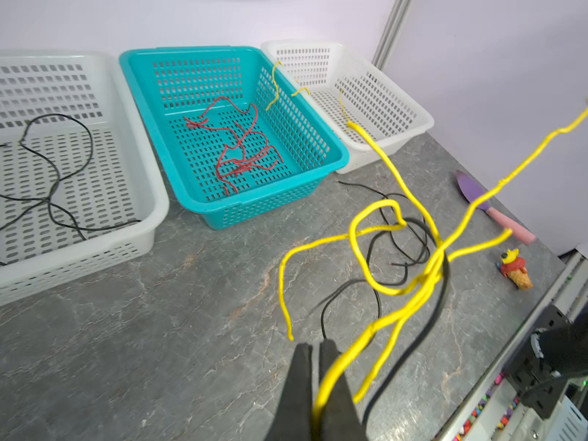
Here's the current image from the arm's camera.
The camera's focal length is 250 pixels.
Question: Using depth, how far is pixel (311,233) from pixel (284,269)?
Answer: 8.0 cm or so.

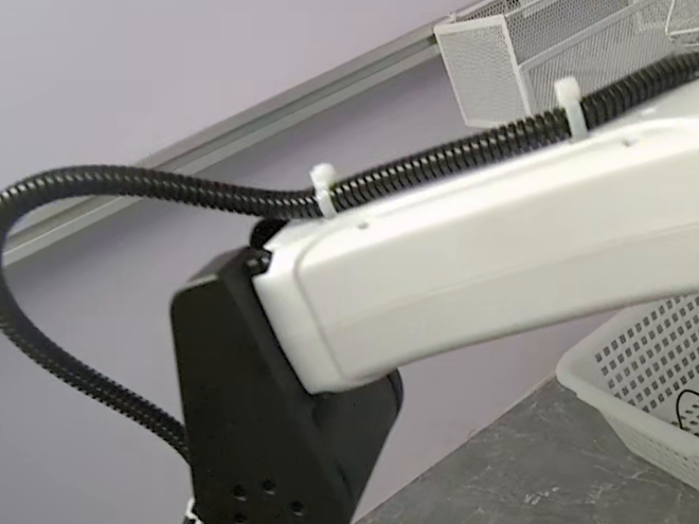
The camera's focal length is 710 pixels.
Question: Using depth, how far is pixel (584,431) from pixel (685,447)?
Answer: 24.8 cm or so.

